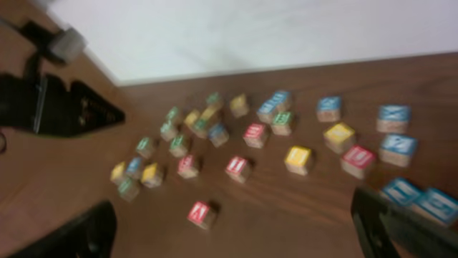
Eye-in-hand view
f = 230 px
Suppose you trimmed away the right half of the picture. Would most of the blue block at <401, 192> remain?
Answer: no
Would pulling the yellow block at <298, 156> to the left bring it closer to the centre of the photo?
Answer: yes
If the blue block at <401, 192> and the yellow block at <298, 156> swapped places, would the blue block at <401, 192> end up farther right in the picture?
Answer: no
